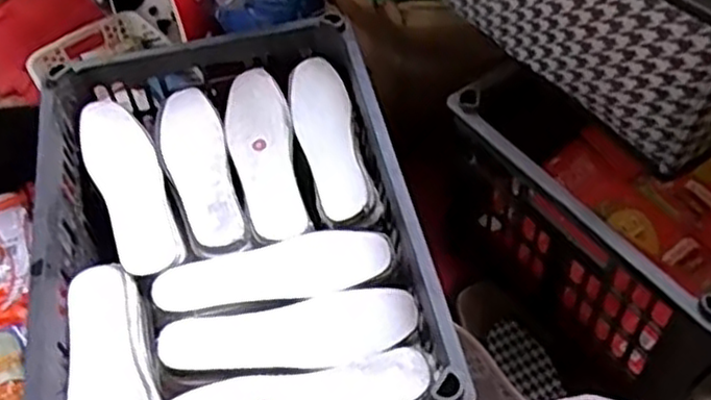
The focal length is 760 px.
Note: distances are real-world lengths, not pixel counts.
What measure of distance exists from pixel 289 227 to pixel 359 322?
13.4cm

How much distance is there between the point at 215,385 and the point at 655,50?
1.523 ft

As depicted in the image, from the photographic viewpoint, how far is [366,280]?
71.4 cm

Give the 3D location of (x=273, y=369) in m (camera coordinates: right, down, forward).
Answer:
(-0.071, 0.147, 0.662)

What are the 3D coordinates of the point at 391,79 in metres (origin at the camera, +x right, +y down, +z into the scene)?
(0.043, -0.145, 0.912)

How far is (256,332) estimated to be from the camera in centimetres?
69.1

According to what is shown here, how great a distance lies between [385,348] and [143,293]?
236 millimetres

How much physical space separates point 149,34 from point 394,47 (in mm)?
486

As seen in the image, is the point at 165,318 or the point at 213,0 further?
the point at 213,0

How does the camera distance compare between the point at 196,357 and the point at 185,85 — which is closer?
the point at 196,357

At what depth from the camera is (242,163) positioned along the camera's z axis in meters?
0.815

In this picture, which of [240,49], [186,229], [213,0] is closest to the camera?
[186,229]

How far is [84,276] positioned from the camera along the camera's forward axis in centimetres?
72.8

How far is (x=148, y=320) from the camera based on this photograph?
71.0 centimetres

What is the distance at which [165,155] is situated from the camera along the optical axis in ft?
2.710

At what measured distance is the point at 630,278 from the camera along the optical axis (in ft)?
2.308

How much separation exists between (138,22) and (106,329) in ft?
2.089

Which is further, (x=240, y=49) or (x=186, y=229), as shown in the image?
(x=240, y=49)

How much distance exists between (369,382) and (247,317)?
0.139 meters

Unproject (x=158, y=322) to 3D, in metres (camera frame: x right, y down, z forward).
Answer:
(-0.182, 0.114, 0.705)

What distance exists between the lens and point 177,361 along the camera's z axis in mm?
673

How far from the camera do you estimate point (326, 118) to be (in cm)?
83.1

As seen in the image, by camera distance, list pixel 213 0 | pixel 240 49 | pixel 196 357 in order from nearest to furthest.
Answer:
pixel 196 357, pixel 240 49, pixel 213 0
